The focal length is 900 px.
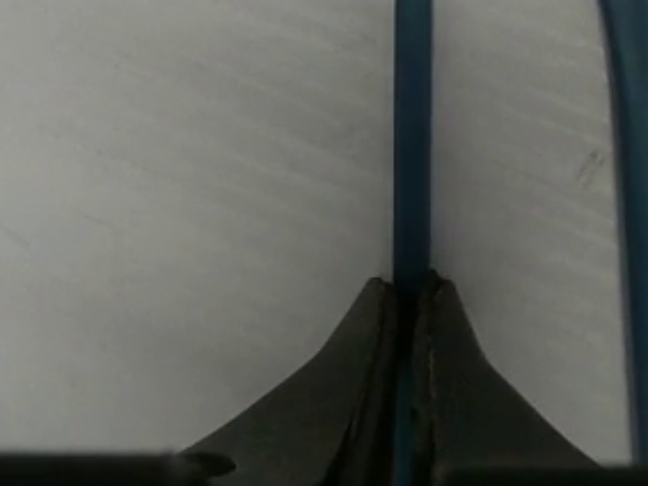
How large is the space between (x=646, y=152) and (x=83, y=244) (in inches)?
3.74

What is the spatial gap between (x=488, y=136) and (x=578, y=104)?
1.5 centimetres

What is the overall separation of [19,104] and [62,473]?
129 mm

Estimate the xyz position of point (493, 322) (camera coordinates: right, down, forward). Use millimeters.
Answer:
(28, 13, 149)

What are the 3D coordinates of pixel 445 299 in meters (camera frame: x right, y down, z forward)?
(0.018, 0.008, 0.134)

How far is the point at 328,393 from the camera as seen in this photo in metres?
0.098

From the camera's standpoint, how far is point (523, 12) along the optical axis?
132 mm

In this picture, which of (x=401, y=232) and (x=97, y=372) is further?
(x=97, y=372)

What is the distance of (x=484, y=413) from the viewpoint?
0.293 ft

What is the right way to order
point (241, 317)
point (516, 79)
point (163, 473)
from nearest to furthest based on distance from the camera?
point (163, 473) < point (516, 79) < point (241, 317)

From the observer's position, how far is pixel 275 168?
14.8 cm

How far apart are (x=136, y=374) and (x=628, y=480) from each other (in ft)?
0.462

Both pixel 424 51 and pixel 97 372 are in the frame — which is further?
pixel 97 372

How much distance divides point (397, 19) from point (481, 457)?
7.9 cm

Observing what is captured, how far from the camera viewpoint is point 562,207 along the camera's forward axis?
0.140 m

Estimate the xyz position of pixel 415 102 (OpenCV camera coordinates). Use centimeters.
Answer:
(1.5, -2.2, 14.0)

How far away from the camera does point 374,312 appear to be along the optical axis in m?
0.128

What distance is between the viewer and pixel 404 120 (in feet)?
0.463

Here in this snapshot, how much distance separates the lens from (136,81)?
0.488 feet

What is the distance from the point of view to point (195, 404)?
16.5 cm

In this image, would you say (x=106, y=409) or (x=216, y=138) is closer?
(x=216, y=138)

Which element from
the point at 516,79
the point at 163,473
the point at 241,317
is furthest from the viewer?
the point at 241,317

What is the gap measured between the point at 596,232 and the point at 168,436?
85 millimetres
